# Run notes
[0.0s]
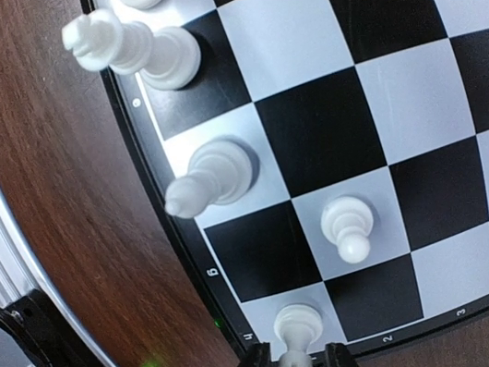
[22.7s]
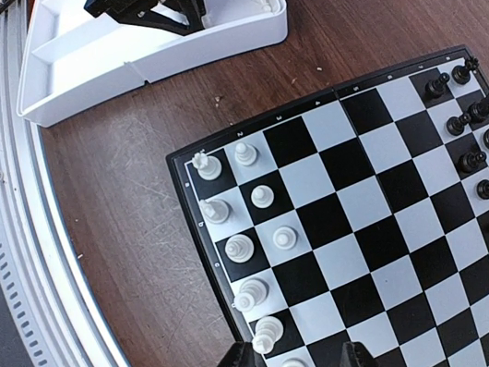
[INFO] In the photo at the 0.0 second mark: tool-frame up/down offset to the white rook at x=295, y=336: up 0.4 cm
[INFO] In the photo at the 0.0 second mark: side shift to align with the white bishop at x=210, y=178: left 2.1 cm
